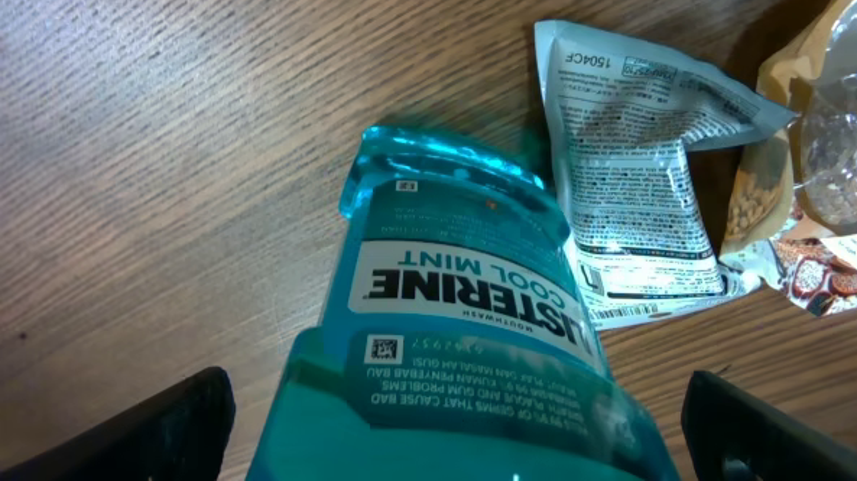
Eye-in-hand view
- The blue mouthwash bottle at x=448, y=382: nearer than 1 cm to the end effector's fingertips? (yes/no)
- No
